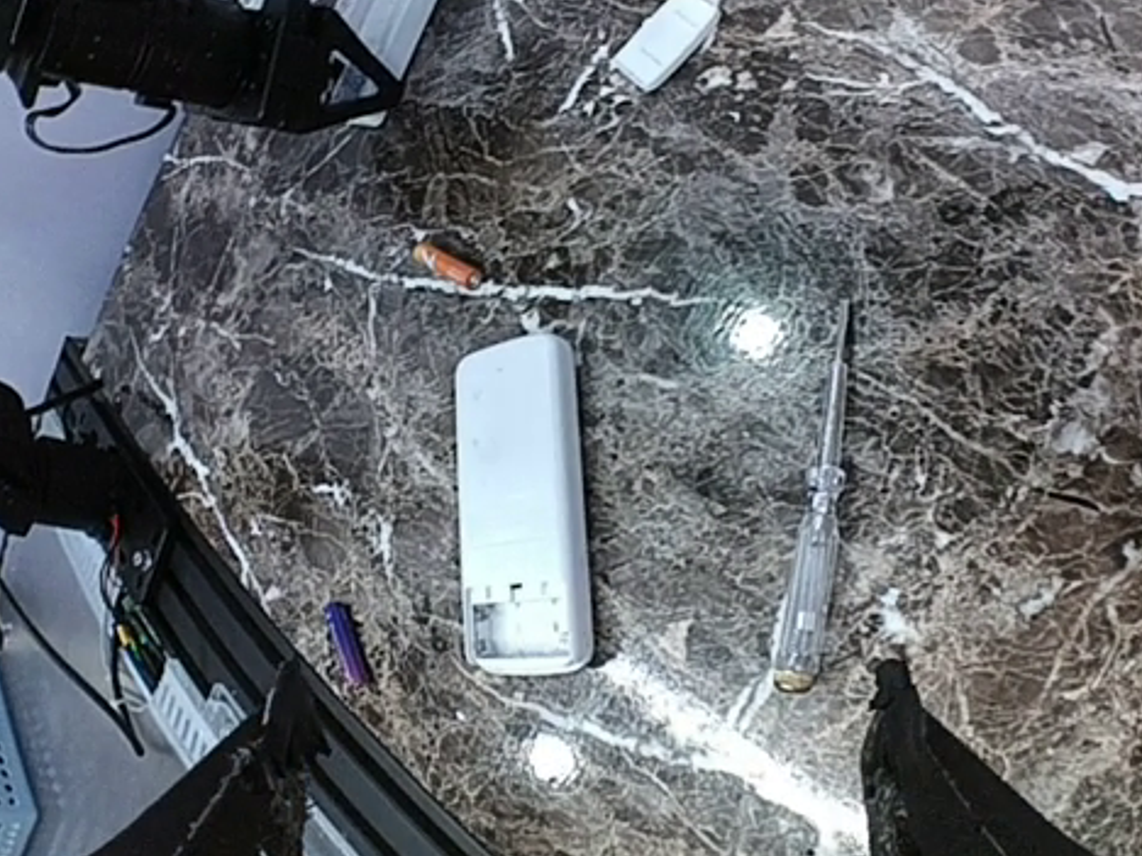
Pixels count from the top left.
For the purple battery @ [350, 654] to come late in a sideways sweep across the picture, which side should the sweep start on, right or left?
right

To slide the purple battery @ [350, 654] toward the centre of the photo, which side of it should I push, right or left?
left

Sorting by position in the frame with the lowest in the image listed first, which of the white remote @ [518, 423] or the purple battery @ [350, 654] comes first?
the purple battery

